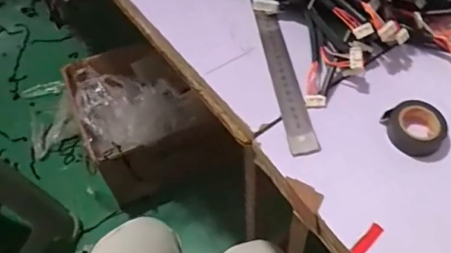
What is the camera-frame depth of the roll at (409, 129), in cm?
39.3
